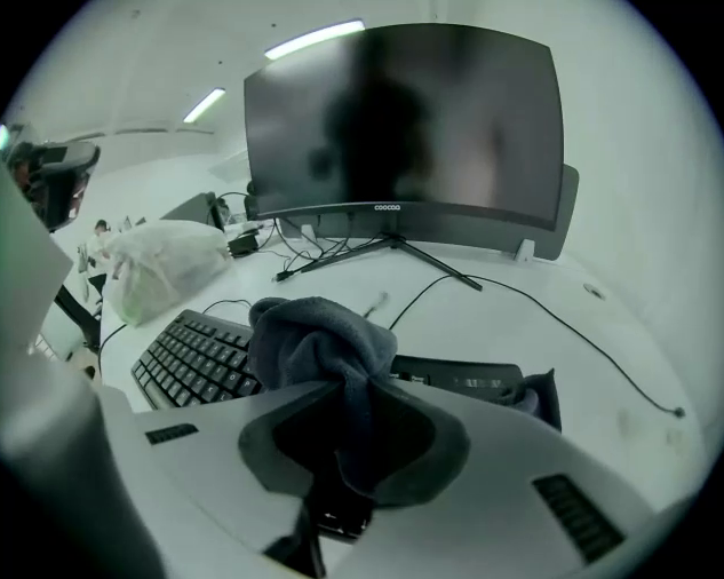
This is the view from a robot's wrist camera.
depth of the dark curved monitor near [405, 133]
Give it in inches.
About 8.3 in

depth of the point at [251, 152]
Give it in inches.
About 11.2 in

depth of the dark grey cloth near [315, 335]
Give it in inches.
About 4.0 in

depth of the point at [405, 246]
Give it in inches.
About 14.5 in

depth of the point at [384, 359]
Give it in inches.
About 4.2 in

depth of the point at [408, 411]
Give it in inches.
About 2.6 in

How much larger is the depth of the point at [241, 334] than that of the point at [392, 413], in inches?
About 3.4 in

